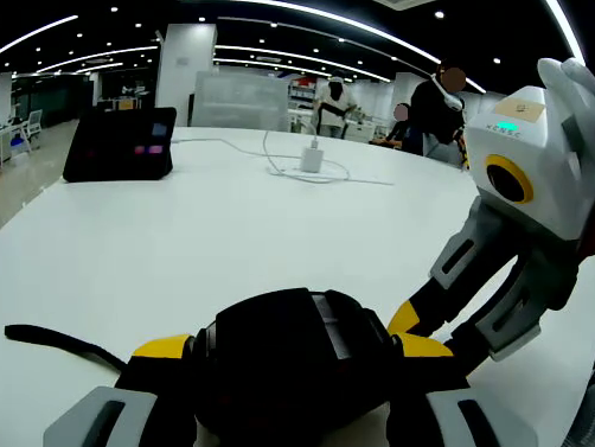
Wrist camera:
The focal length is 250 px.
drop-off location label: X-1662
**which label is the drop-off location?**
X-1662

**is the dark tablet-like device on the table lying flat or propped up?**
It's propped up at an angle.

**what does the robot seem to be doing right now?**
Gripping a black object

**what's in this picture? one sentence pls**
A wrist-camera view of robot grippers with yellow fingertips around a black object at a white table, with a dark tablet-like device, a white charger and cable, and people in an office behind.

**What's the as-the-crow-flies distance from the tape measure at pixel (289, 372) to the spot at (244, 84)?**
Around 1.248 meters

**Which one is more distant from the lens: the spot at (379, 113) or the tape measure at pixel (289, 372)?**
The spot at (379, 113)

